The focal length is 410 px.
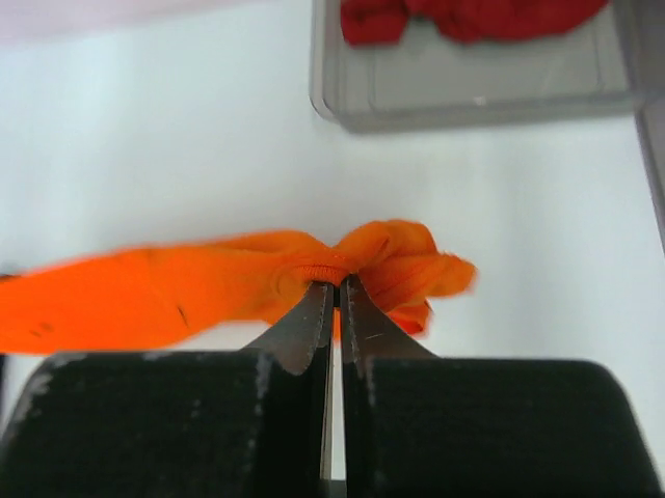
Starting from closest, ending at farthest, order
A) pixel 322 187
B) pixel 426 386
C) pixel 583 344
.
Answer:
pixel 426 386
pixel 583 344
pixel 322 187

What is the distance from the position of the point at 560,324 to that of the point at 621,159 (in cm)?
21.2

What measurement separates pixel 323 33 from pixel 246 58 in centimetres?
13.4

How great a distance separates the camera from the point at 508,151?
19.97 inches

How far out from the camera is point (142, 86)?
0.657m

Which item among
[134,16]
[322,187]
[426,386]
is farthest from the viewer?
[134,16]

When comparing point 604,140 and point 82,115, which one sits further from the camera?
point 82,115

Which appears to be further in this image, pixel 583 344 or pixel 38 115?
pixel 38 115

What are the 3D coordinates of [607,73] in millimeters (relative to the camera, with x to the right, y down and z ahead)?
(336, -222, 500)

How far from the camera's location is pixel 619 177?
0.473 metres

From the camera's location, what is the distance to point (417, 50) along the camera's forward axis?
0.568 m

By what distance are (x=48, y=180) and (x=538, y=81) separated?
2.458ft

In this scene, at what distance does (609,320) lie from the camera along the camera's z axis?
443 millimetres

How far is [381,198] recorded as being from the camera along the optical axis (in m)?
0.528

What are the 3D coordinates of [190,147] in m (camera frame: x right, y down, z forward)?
(-0.221, -0.156, 0.610)

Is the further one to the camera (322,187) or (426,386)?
(322,187)

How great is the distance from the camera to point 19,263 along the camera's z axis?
2.055 feet

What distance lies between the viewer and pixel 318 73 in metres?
0.591

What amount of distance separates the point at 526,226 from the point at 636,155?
154mm

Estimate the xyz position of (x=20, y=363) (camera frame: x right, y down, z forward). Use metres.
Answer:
(-0.460, 0.163, 0.583)

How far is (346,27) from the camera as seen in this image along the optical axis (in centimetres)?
57.1

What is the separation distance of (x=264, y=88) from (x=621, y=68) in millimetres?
475

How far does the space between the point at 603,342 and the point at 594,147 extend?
0.760ft
